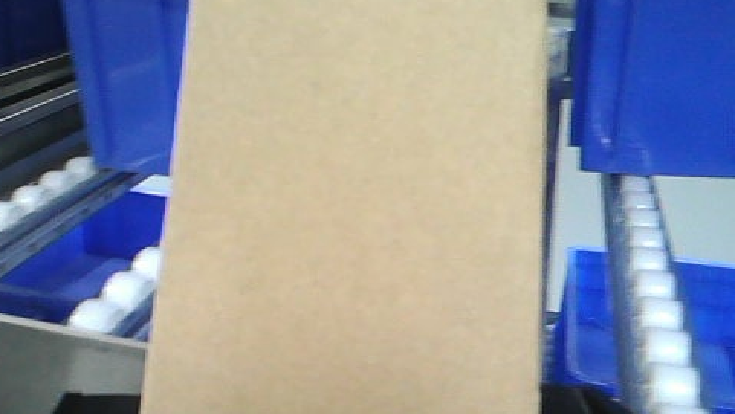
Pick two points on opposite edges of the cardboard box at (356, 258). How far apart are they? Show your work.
Physical size ~ 4.8 cm
Endpoints: (165, 254), (541, 262)
Size in pixels = sqrt((541 - 165)**2 + (262 - 254)**2) = 376 px
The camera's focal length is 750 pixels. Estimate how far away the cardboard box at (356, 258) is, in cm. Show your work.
Depth = focal length * physical size / size in pixels = 750 * 4.8 / 376 = 9.6 cm
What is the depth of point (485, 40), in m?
0.099
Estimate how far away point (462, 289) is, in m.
0.095
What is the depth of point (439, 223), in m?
0.097
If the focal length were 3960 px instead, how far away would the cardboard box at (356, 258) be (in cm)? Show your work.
Depth = focal length * physical size / size in pixels = 3960 * 4.8 / 376 = 50.6 cm
